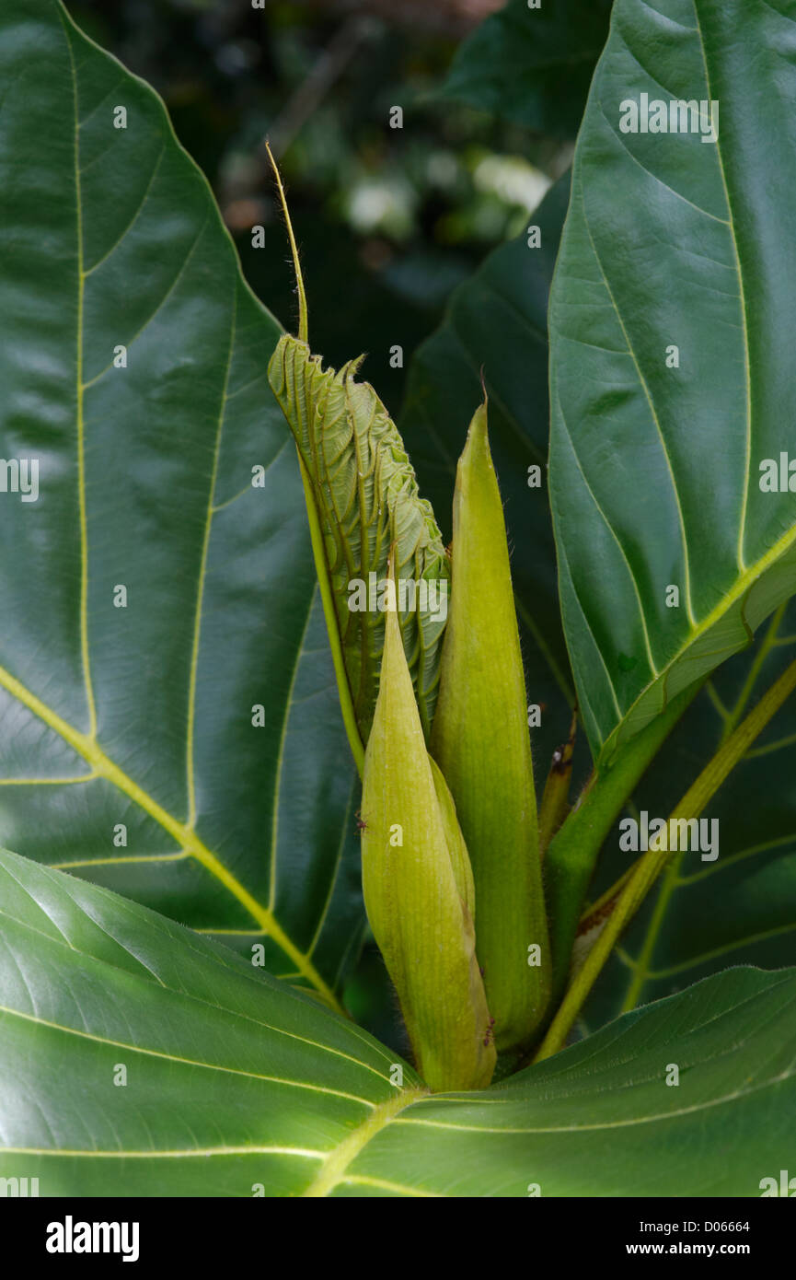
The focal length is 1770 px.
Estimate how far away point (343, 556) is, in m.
0.451
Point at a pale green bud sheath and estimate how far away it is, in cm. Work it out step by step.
Position in the image: (491, 753)
Opposite edges: (477, 410), (517, 1044)
Span in the image = √((517 − 477)² + (1044 − 410)²) = 635 px
True span ≈ 16.5 cm
Distance = focal length × true span ÷ span in the image = 1770 × 16.5 ÷ 635 = 46.0 cm
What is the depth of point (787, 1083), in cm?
37.7
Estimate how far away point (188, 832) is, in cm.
51.1
